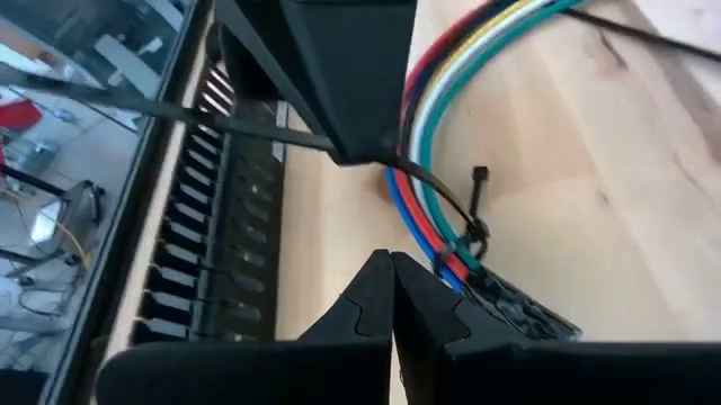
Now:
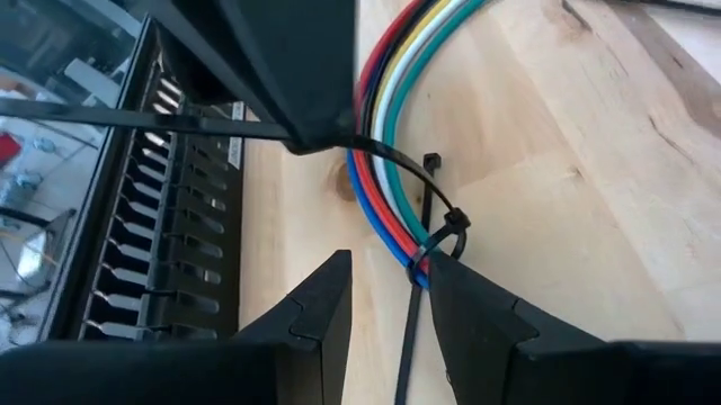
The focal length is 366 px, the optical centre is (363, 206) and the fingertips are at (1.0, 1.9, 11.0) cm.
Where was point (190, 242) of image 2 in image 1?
[236, 234]
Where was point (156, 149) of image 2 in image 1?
[205, 138]
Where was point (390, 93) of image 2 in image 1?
[431, 106]
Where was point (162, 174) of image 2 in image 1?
[208, 163]
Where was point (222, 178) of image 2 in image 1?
[266, 171]
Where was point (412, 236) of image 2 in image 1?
[444, 240]
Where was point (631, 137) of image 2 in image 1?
[656, 171]
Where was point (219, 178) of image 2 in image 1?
[263, 171]
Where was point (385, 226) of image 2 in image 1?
[423, 229]
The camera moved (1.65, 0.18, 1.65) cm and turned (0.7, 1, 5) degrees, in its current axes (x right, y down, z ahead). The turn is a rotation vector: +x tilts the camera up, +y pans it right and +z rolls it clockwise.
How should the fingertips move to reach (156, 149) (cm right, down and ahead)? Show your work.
Match in image 1: (205, 138)
Lens distortion: small
With the camera's turn undone = (205, 138) rotated by (-0.7, -1, -5) degrees = (193, 156)
Disparity in x = 193 - 156 = 37 px
Pixels from centre = 193 - 363 = -170 px
Depth = (focal length * move right - pixels from centre * move ahead) / disparity = (366 * 1.65 - (-170) * 1.65) / 37 = (603.9 - (-280.5)) / 37 = 884.4 / 37 = 23.9 cm
Right of the camera ~ -13.7 cm
Down from the camera ~ -3.8 cm
From the fingertips = (right, down, depth) - fingertips = (-13.7, -3.8, 23.9) - (1.0, 1.9, 11.0) = (-14.7, -5.7, 12.9) cm
Between the fingers? no
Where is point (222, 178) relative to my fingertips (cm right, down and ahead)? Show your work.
Match in image 1: (266, 171)
Lens distortion: small
With the camera's turn undone = (266, 171) rotated by (-0.7, -1, -5) degrees = (257, 184)
Disparity in x = 257 - 222 = 35 px
Pixels from centre = 257 - 363 = -106 px
Depth = (focal length * move right - pixels from centre * move ahead) / disparity = (366 * 1.65 - (-106) * 1.65) / 35 = (603.9 - (-174.9)) / 35 = 778.8 / 35 = 22.3 cm
Right of the camera = (x - centre x) * depth / focal length = (222 - 363) * 22.3 / 366 = -8.6 cm
Down from the camera = (y - centre y) * depth / focal length = (178 - 206) * 22.3 / 366 = -1.7 cm
From the fingertips = (right, down, depth) - fingertips = (-8.6, -1.7, 22.3) - (1.0, 1.9, 11.0) = (-9.6, -3.6, 11.3) cm
Between the fingers? no
